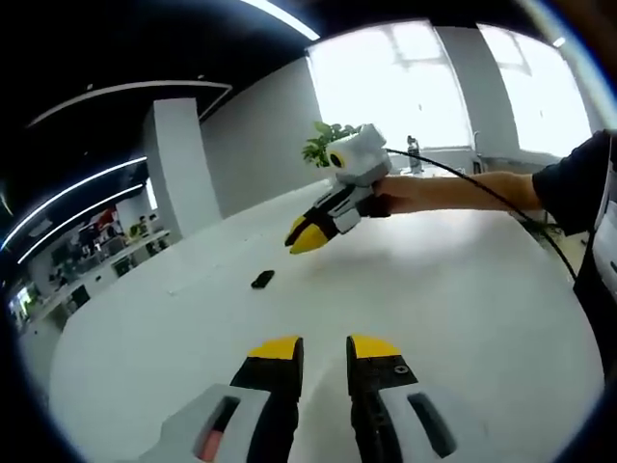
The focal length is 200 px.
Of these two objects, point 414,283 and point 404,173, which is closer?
point 414,283

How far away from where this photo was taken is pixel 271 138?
2.385m

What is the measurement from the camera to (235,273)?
0.330m

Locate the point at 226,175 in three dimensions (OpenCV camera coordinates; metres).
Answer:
(-1.440, -1.054, 2.869)

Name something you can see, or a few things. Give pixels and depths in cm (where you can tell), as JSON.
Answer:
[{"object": "black cable", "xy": [501, 198]}, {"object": "plant", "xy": [323, 143]}, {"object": "buckle", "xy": [262, 279], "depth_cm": 28.5}]

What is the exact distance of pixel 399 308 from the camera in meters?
0.175

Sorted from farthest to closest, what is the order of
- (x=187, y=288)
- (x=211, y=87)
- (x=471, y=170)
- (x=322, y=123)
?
1. (x=211, y=87)
2. (x=471, y=170)
3. (x=322, y=123)
4. (x=187, y=288)

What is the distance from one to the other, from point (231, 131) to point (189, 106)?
836 millimetres

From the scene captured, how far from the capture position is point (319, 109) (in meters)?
2.038

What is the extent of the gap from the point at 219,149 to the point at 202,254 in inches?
116.96

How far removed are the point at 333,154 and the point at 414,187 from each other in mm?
122

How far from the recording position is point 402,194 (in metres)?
0.263

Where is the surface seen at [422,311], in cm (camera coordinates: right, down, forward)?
(9.6, 6.3, 16.1)

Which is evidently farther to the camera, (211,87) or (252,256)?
(211,87)

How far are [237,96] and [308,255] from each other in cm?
314.3

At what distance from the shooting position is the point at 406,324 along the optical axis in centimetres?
15.3

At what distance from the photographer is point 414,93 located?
162.6 cm

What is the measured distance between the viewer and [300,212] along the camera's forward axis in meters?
0.655
